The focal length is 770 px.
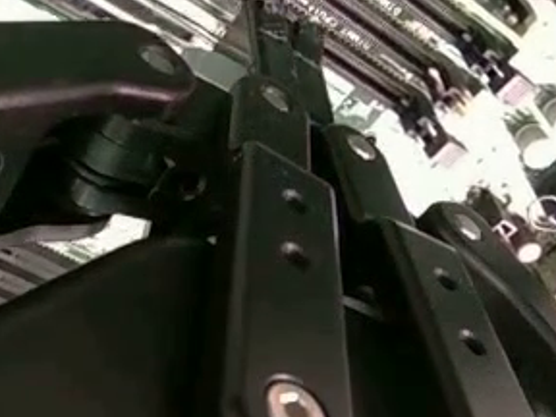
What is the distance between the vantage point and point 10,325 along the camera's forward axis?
2.81 inches

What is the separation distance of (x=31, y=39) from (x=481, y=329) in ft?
0.236

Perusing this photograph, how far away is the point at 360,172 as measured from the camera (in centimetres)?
13.0

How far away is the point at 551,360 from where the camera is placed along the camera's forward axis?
11.2 centimetres

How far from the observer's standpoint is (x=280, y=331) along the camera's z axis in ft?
0.259

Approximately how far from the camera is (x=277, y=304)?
0.270 feet

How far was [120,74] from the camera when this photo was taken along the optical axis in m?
0.111

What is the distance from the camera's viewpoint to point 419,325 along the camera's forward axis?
9.6cm

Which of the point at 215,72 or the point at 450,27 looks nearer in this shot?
the point at 215,72

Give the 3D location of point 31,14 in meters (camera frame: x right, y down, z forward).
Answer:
(-0.053, -0.042, 0.162)

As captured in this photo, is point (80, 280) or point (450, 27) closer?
point (80, 280)

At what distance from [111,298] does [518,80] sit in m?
0.116

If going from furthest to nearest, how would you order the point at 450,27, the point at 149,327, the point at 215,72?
the point at 450,27
the point at 215,72
the point at 149,327

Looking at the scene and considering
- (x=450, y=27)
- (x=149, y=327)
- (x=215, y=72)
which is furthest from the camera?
(x=450, y=27)

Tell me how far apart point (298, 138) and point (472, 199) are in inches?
3.89

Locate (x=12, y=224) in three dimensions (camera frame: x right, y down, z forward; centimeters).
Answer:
(-3.8, 0.2, 10.7)

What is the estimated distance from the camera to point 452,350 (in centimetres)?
9.2

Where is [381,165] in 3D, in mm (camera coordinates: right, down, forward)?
(18, -8, 137)

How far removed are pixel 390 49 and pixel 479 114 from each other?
0.025 m

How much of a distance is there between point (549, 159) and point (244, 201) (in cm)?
12.1

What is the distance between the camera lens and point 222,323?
3.08 inches

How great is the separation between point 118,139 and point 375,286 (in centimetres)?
4.3
